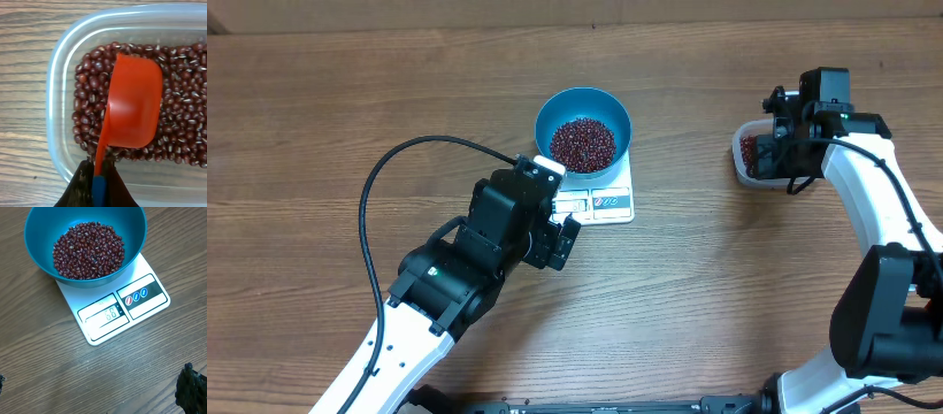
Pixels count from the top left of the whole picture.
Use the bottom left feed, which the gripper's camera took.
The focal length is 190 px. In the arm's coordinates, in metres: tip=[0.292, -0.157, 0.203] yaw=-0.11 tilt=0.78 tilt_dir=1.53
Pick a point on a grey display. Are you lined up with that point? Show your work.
Grey display: at (105, 313)
Spot straight below the gripper: (99, 374)
Gap right in the image ≈ 0.011 m
Gap up in the image ≈ 0.093 m
Image right, in the arm's axes = (cos(yaw), sin(yaw)) = (cos(-0.11), sin(-0.11)) = (0.994, -0.110)
Image up, in the arm's axes = (-sin(yaw), cos(yaw)) = (0.110, 0.994)
Move = gap right * image right + gap up * image up = 0.011 * (0.994, -0.110) + 0.093 * (0.110, 0.994) = (0.021, 0.091) m
New position = tip + move = (0.292, -0.157) + (0.021, 0.091) = (0.313, -0.066) m
Distance to move = sqrt(0.021^2 + 0.091^2) = 0.093 m
Lined up (within 0.02 m)? 0.093 >= 0.02, so no
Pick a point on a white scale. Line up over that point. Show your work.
White scale: at (138, 301)
Spot straight below the gripper: (99, 374)
Gap right in the image ≈ 0.064 m
Gap up in the image ≈ 0.113 m
Image right, in the arm's axes = (cos(yaw), sin(yaw)) = (cos(-0.11), sin(-0.11)) = (0.994, -0.110)
Image up, in the arm's axes = (-sin(yaw), cos(yaw)) = (0.110, 0.994)
Move = gap right * image right + gap up * image up = 0.064 * (0.994, -0.110) + 0.113 * (0.110, 0.994) = (0.076, 0.105) m
New position = tip + move = (0.292, -0.157) + (0.076, 0.105) = (0.368, -0.052) m
Distance to move = sqrt(0.076^2 + 0.105^2) = 0.130 m
Lined up to begin with (within 0.02 m)? 0.130 >= 0.02, so no
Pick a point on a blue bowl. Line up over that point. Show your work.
Blue bowl: at (39, 236)
Spot straight below the gripper: (99, 374)
Gap right in the image ≈ -0.088 m
Gap up in the image ≈ 0.199 m
Image right, in the arm's axes = (cos(yaw), sin(yaw)) = (cos(-0.11), sin(-0.11)) = (0.994, -0.110)
Image up, in the arm's axes = (-sin(yaw), cos(yaw)) = (0.110, 0.994)
Move = gap right * image right + gap up * image up = -0.088 * (0.994, -0.110) + 0.199 * (0.110, 0.994) = (-0.066, 0.207) m
New position = tip + move = (0.292, -0.157) + (-0.066, 0.207) = (0.226, 0.050) m
Distance to move = sqrt((-0.066)^2 + 0.207^2) = 0.217 m
Lined up to begin with (within 0.02 m)? 0.217 >= 0.02, so no
